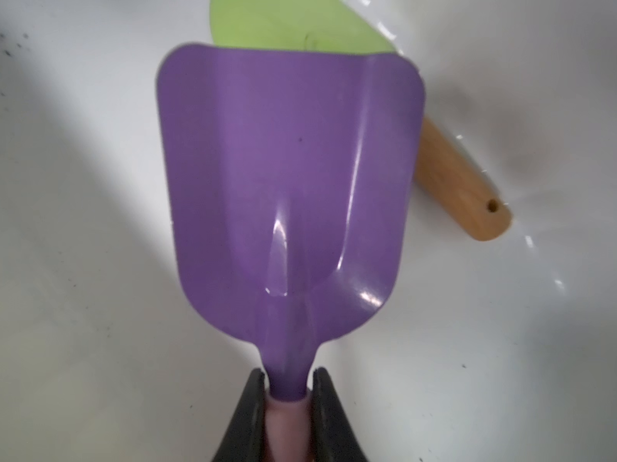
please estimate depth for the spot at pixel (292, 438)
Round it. Roughly 0.07 metres.
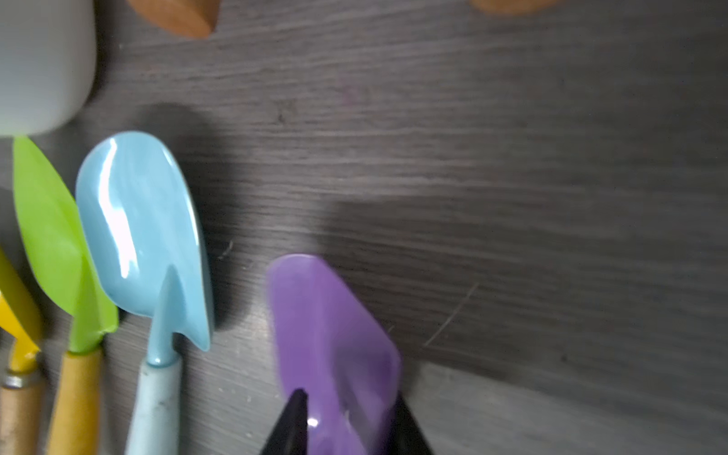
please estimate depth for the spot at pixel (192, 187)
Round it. Roughly 0.13 metres.
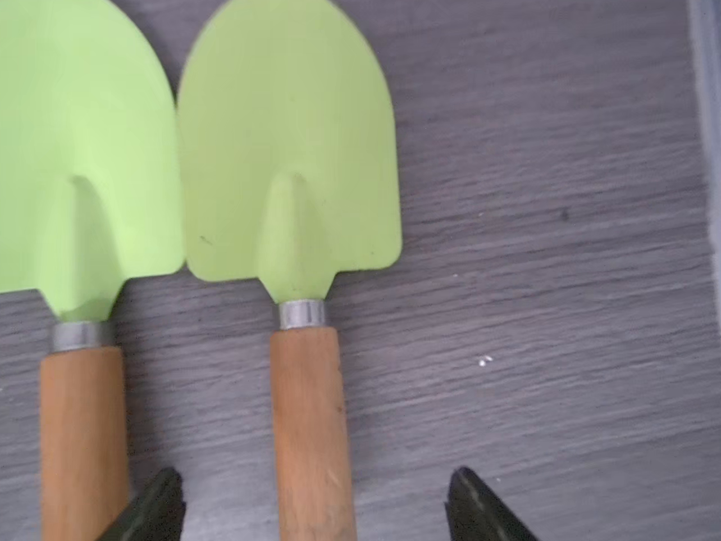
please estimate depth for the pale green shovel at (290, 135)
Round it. Roughly 0.13 metres.
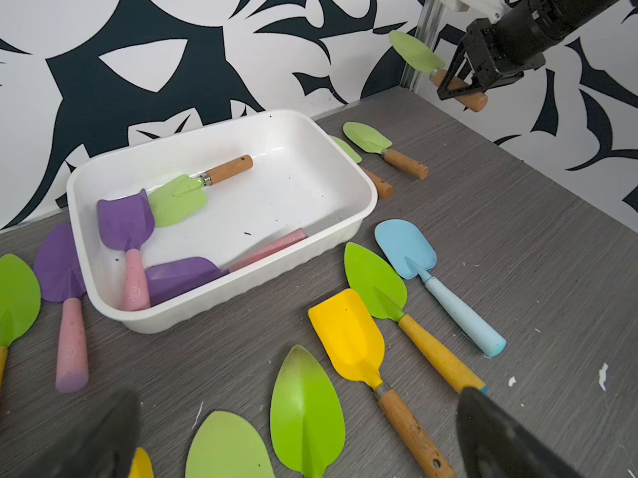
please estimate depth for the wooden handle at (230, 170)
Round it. Roughly 0.50 metres.
